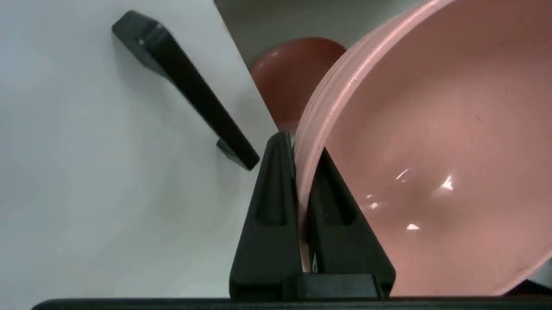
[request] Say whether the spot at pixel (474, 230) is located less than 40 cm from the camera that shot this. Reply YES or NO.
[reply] YES
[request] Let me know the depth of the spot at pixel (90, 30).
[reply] about 9.6 cm
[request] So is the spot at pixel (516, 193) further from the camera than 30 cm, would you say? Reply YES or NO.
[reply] NO
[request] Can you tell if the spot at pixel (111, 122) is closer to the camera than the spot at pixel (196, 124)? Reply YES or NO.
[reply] YES
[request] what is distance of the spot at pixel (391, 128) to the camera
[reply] about 15.3 cm
